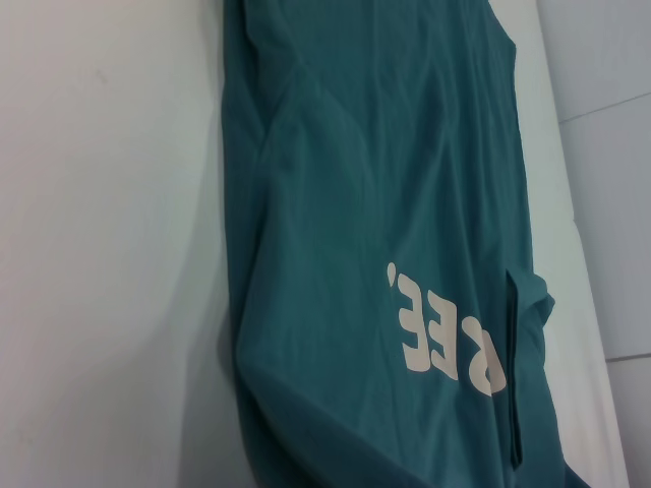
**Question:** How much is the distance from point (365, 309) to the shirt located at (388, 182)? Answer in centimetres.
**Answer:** About 9.8 cm.

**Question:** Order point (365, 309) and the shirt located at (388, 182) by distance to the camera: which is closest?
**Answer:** Point (365, 309).

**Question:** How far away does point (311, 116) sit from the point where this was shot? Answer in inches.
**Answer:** About 11.1 in.

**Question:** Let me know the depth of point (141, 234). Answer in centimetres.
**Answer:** About 20.4 cm.

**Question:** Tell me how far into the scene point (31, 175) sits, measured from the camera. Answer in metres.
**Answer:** About 0.175 m.

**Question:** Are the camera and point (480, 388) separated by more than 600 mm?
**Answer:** No.

